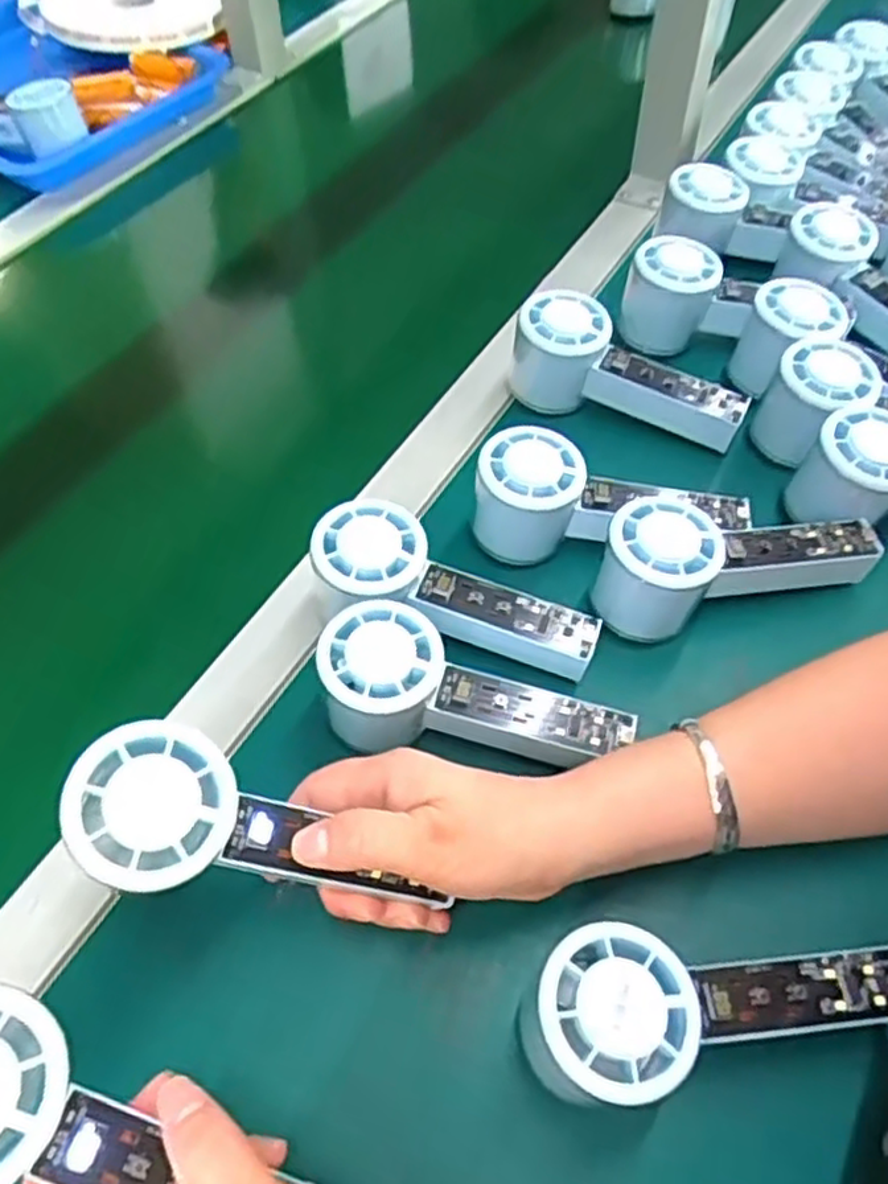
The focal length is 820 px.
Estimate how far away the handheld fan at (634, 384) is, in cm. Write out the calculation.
Opposite edges: (513, 346), (750, 400)
Actual size ≈ 15.5 cm
Size in the image = √((750 − 513)² + (400 − 346)²) = 243 px
Depth = focal length × actual size ÷ size in the image = 820 × 15.5 ÷ 243 = 52.3 cm
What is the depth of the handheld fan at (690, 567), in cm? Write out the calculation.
Opposite edges: (592, 608), (867, 525)
Actual size ≈ 15.6 cm
Size in the image = √((867 − 592)² + (608 − 525)²) = 287 px
Depth = focal length × actual size ÷ size in the image = 820 × 15.6 ÷ 287 = 44.6 cm
